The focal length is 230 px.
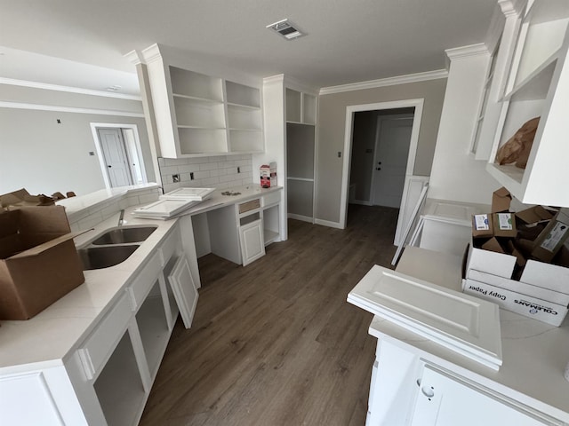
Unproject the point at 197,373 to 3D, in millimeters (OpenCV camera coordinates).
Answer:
(-599, 1109, 1581)

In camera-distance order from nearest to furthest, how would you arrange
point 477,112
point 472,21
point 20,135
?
point 472,21, point 477,112, point 20,135

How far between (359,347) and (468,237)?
1215 mm

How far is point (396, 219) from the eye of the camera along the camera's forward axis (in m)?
4.64

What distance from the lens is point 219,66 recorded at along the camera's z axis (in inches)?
101

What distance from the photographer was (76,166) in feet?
15.0

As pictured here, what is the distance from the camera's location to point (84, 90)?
4316 mm

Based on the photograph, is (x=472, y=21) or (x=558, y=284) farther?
(x=472, y=21)

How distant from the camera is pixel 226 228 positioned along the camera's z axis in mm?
2918

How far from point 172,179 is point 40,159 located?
3.52 metres

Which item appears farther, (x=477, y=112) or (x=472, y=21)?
(x=477, y=112)

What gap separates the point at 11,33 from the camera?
171 cm

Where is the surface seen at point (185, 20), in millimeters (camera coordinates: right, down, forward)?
(-699, -1358, 1614)

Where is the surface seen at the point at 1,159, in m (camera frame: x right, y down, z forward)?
(-4.66, -0.88, 3.76)

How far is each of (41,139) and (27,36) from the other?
130 inches

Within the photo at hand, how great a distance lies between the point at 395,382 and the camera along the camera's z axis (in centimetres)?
93

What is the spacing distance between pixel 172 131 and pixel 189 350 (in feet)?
6.46

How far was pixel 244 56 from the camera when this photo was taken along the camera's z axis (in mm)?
2293

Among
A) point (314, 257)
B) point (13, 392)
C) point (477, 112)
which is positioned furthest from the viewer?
point (314, 257)

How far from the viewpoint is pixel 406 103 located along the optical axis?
303 cm

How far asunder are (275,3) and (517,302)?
1972 millimetres

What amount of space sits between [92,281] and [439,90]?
381 centimetres

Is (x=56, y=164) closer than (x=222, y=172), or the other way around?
(x=222, y=172)
